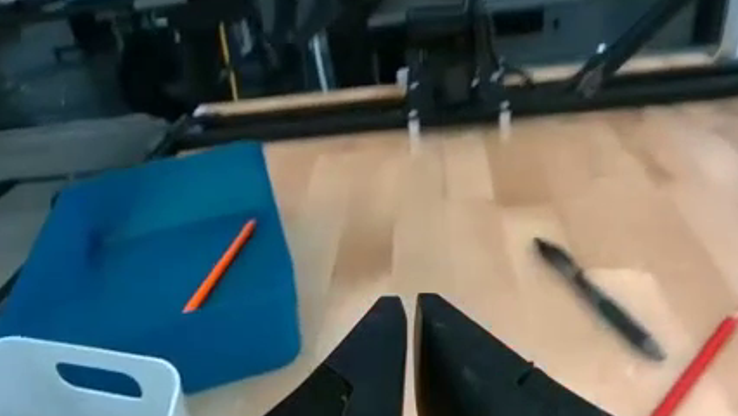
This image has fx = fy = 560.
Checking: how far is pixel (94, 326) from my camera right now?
425 mm.
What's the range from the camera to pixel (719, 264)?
401 mm.
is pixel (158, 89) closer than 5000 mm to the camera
Yes.
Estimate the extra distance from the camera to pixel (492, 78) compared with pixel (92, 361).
400 mm.
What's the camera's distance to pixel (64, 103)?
3414 mm.
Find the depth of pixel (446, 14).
616 mm.
